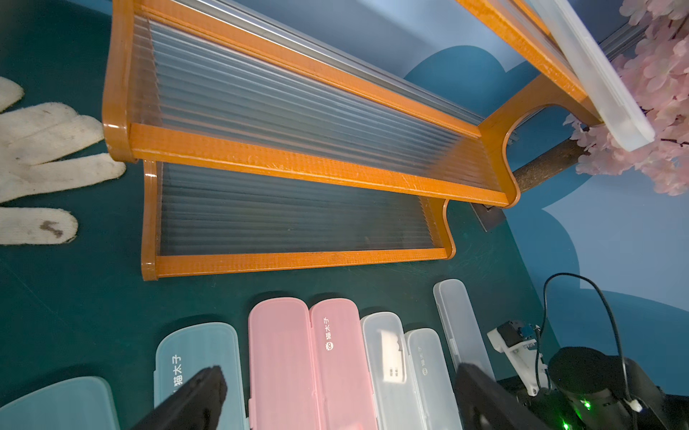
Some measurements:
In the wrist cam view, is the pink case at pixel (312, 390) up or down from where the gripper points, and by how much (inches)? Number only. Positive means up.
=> -7.7
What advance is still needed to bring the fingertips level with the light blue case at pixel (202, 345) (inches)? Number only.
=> 4.3
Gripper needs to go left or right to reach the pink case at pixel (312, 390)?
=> left
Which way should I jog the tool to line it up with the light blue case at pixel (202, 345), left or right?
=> left
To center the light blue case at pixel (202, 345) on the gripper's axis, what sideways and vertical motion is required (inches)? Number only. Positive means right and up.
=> -5.5, -4.7
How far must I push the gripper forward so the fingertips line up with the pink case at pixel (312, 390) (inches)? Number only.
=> 4.4
